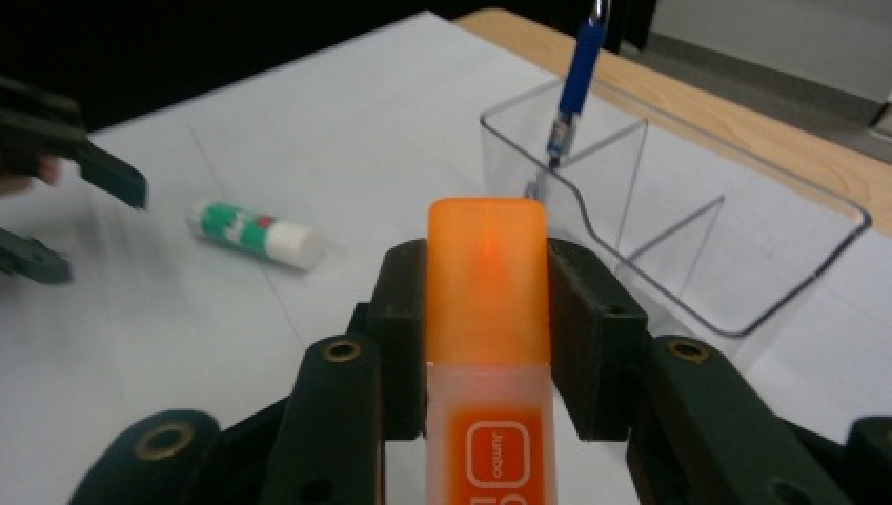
Operator: Would you mind estimating how wide the bottle near <257, 234> is?
Robot: about 0.024m
Operator: In terms of depth, which comes first from the camera: the blue pen or the orange marker?
Robot: the orange marker
